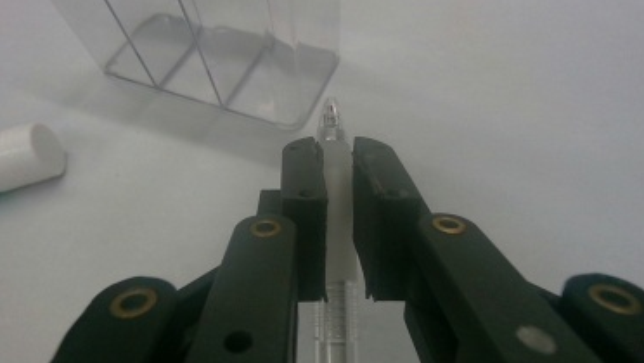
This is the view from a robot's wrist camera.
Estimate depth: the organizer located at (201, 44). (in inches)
Approximately 6.0 inches.
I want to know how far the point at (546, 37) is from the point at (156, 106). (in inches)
Approximately 8.5 inches.
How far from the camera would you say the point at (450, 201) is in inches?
Approximately 6.4 inches.
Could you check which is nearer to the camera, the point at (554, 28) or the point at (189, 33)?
The point at (189, 33).
